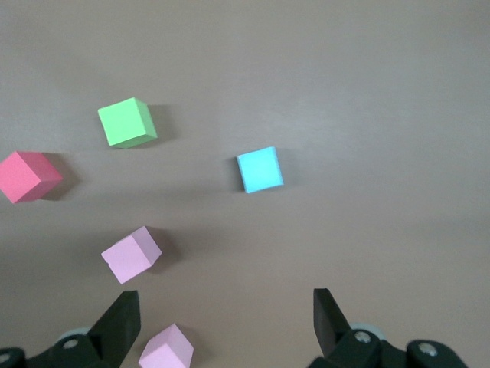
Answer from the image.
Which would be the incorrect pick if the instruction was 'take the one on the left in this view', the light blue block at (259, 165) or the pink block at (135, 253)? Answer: the light blue block
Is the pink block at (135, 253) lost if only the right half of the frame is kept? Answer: yes
